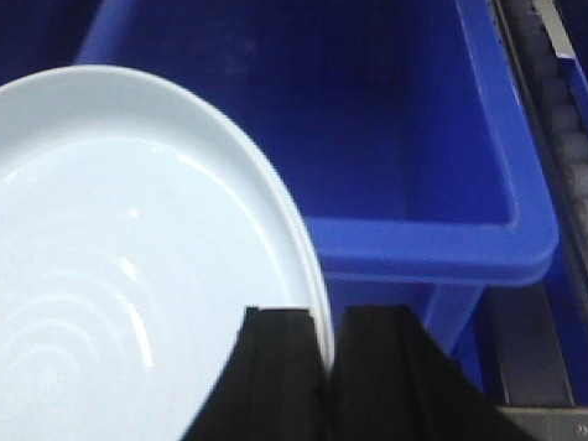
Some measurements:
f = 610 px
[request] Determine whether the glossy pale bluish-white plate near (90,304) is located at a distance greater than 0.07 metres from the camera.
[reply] Yes.
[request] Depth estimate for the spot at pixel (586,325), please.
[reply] 0.424 metres.
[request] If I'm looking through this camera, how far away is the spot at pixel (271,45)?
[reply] 0.581 metres.
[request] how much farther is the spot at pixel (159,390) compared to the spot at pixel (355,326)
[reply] 0.040 metres.
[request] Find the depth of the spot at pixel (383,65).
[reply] 0.560 metres.
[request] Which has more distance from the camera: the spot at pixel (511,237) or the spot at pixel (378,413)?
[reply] The spot at pixel (511,237).
